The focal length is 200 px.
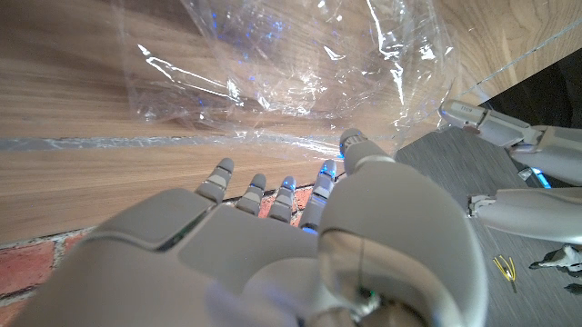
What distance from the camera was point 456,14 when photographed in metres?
0.201

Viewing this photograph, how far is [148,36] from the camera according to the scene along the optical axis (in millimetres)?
121

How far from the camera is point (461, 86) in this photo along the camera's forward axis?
38.7 cm

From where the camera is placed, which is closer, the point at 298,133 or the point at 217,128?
the point at 217,128

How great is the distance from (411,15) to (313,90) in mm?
104

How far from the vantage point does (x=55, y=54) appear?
0.367 ft

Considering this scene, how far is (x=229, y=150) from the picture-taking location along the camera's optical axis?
282 mm

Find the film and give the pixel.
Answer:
(273, 74)

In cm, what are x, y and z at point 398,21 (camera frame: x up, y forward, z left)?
(12.3, 18.1, -9.3)

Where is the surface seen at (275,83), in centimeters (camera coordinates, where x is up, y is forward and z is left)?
(7.8, 19.4, 1.9)

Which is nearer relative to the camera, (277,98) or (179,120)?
(179,120)

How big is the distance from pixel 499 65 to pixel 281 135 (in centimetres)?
41.7

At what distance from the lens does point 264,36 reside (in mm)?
147

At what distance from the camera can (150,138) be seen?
0.659 ft

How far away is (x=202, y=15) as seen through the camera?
0.121 meters

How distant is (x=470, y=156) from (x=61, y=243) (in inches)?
80.45

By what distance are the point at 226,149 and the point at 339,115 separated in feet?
0.551
